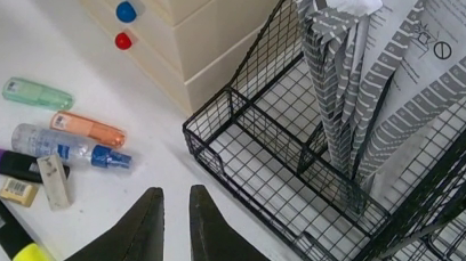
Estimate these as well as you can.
**Suppose the camera were aimed squarely at the pale green bottle at (24, 91). Which way, left or right, should it pan to center the blue cap at (105, 157)?**
right

**Which would a vertical shutter slit moving right-to-left across the frame expose last, the blue cap at (105, 157) or the yellow cap at (32, 260)?**
the yellow cap

